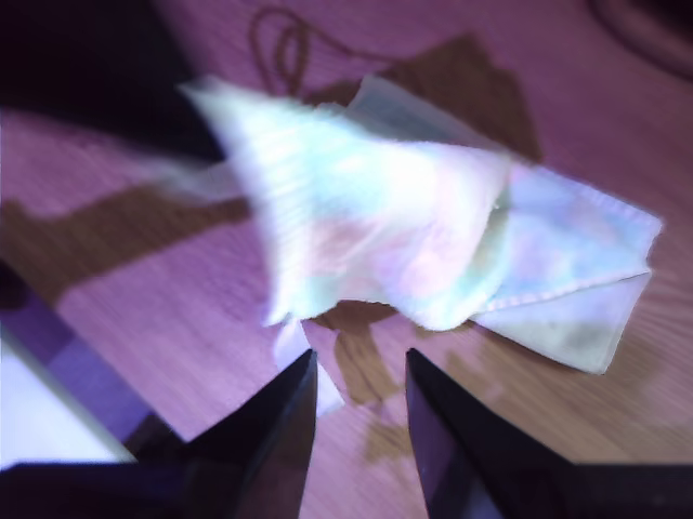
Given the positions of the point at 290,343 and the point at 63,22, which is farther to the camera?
the point at 290,343

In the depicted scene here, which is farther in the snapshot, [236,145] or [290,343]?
[290,343]

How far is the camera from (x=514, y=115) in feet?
1.182

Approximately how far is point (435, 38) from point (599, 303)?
22.9 cm

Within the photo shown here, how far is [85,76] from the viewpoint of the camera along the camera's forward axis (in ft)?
0.311

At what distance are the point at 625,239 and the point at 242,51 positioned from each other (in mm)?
313

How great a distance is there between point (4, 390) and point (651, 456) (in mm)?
422

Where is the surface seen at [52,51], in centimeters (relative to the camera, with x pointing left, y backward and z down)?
(5.5, -9.0, -3.9)

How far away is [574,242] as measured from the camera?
0.319 metres

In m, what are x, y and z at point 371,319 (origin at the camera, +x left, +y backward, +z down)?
(-0.012, -0.331, 0.039)

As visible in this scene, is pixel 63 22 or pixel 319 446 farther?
pixel 319 446

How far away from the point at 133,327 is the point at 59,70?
10.72 inches

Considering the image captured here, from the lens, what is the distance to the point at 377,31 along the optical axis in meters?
0.382

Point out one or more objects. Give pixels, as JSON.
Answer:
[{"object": "towel", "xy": [401, 231]}]

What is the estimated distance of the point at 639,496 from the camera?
53mm

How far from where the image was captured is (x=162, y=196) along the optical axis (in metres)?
0.359

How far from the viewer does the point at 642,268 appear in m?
0.324

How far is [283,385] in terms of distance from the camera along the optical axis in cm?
10.7
